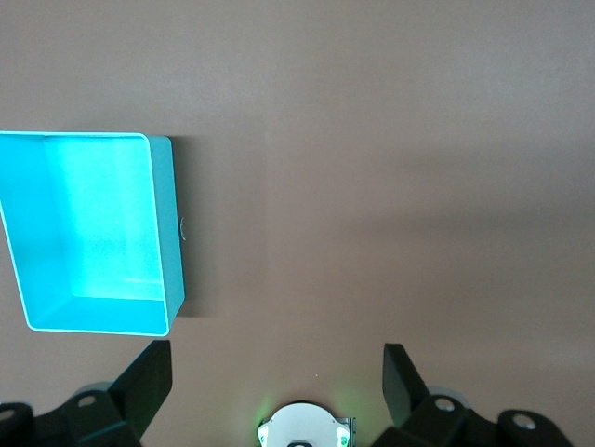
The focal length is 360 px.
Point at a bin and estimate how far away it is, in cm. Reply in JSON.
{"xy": [172, 234], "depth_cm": 60.9}
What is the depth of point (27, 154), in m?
0.58
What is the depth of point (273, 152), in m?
0.59
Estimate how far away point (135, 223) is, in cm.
63.7
